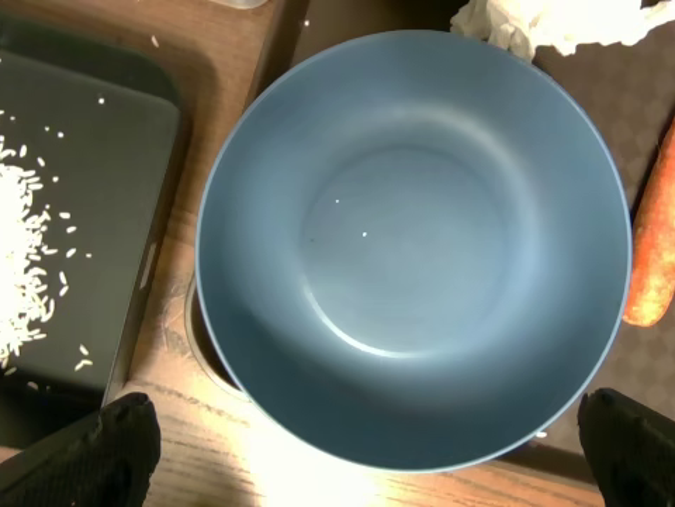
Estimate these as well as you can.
- A crop window is centered on the carrot. To re-center it on the white tissue, which way should it slide, right or left?
- left
- Switching this landscape shot to portrait by rotating it 90 degrees to the right, is the white tissue below or above the carrot?
- above
- Moving the black tray at pixel 114,155 away from the photo's centre by pulling: which side is the puller on, left or right?
- left
